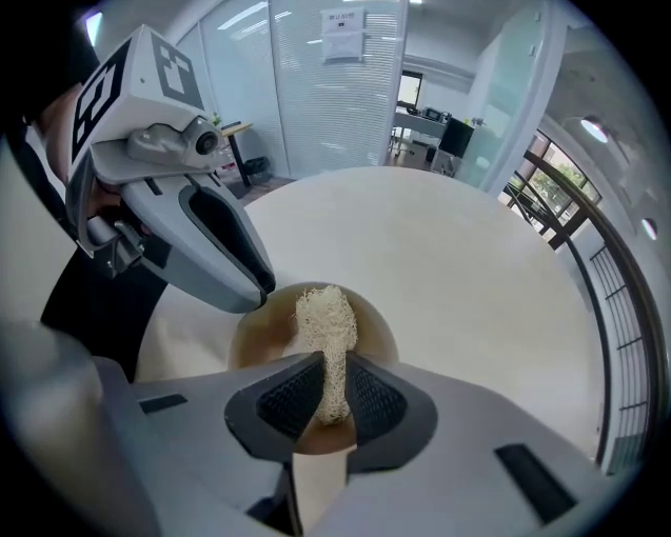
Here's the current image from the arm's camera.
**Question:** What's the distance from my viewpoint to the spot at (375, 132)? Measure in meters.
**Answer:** Looks like 1.069 m.

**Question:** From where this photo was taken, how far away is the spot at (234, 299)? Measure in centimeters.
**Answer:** The spot at (234, 299) sits about 8.2 cm away.

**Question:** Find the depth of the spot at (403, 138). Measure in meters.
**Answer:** Maybe 2.819 m.

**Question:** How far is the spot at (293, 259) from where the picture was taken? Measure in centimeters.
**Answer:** Somewhere near 19.9 cm.

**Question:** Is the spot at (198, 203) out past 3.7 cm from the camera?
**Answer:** Yes

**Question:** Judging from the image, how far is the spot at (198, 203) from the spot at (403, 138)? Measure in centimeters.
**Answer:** Around 429.1 cm.

